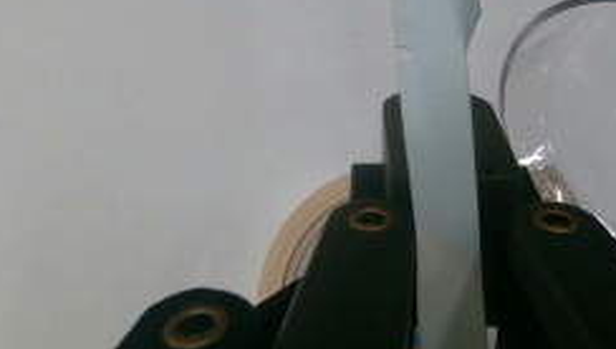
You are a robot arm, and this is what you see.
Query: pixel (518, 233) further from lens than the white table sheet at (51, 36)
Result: no
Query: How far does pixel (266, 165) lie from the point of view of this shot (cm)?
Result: 25.7 cm
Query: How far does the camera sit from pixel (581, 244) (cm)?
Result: 6.9 cm
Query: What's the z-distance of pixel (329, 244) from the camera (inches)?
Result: 3.0 in
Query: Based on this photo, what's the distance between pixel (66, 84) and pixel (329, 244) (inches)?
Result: 8.9 in
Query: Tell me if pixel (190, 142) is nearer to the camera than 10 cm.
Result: no
